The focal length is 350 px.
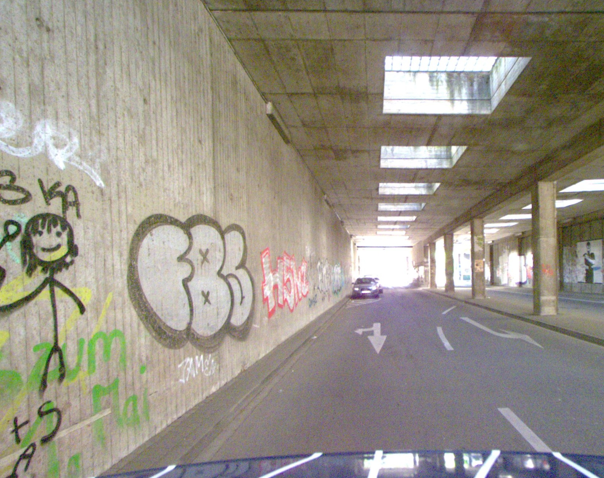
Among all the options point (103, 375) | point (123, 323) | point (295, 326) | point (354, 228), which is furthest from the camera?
point (354, 228)

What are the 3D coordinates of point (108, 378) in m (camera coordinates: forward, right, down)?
(3.02, -1.47, 1.11)

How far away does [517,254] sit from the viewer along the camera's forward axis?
29.0 meters

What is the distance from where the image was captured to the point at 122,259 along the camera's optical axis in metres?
3.36

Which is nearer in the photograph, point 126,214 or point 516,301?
point 126,214

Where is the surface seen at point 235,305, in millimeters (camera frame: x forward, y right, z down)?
(5482, -941, 1024)

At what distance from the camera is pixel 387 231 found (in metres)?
26.7

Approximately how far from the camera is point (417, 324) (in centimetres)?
1032

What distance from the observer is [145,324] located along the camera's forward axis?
11.5ft

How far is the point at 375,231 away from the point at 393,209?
356 inches

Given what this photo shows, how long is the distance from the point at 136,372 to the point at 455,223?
20.1 m

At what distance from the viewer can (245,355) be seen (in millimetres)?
5693

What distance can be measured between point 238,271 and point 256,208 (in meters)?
1.41

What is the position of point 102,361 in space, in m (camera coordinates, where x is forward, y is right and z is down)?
(3.01, -1.49, 0.97)

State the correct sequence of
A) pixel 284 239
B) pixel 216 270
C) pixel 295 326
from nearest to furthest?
pixel 216 270 → pixel 284 239 → pixel 295 326

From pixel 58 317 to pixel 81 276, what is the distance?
1.08 ft

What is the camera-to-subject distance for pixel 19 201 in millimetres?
2572

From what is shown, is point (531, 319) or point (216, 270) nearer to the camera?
point (216, 270)

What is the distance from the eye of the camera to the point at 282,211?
8407 mm

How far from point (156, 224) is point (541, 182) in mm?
10010

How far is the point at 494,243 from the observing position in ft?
114

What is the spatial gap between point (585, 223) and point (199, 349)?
2375 centimetres

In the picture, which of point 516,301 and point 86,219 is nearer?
point 86,219
